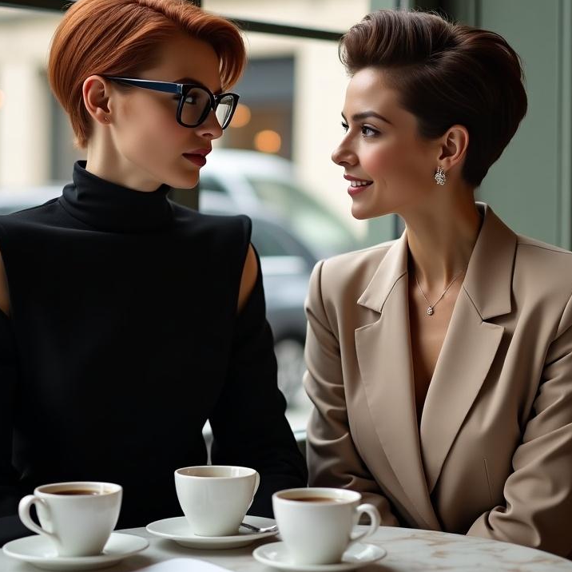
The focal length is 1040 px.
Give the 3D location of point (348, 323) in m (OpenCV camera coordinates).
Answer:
(0.12, 0.07, 1.92)

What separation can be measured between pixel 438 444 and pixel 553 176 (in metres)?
1.32

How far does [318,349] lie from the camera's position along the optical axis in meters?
1.95

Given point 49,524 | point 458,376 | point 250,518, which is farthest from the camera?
point 458,376

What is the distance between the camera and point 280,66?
524cm

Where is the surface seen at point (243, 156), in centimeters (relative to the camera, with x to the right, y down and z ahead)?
(-29, -89, 707)

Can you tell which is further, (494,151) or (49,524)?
(494,151)

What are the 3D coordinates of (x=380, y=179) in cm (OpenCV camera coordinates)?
(17, -19, 185)

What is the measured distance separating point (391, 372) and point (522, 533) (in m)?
0.35

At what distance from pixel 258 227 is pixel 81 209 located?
398 cm

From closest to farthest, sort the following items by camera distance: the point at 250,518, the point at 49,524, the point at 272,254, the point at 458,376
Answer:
the point at 49,524, the point at 250,518, the point at 458,376, the point at 272,254

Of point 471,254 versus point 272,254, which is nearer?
point 471,254

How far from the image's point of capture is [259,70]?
14.6 ft

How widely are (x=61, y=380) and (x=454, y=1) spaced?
194 centimetres

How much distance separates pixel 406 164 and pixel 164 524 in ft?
2.67

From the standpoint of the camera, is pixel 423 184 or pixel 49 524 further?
pixel 423 184

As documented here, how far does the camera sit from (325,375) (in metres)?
1.94

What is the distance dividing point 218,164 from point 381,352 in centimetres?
417

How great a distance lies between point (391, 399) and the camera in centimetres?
182

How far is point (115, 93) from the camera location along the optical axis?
5.40ft

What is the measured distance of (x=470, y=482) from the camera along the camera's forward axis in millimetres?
1771

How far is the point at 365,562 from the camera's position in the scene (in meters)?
1.20

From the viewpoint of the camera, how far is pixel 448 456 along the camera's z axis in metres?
1.78
